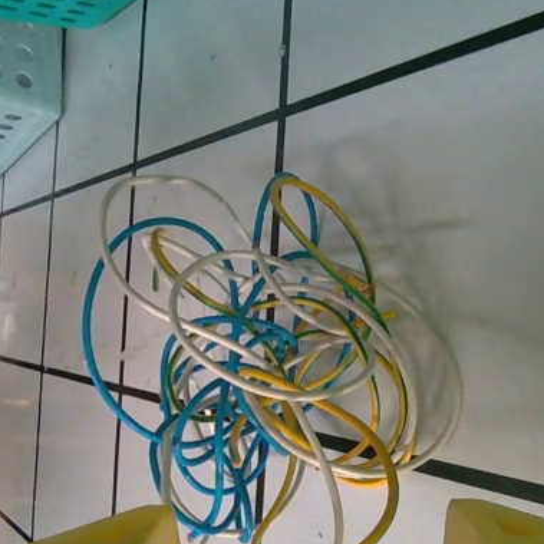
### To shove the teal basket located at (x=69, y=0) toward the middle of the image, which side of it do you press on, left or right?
Left.

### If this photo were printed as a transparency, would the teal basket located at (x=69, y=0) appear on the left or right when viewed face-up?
Left.

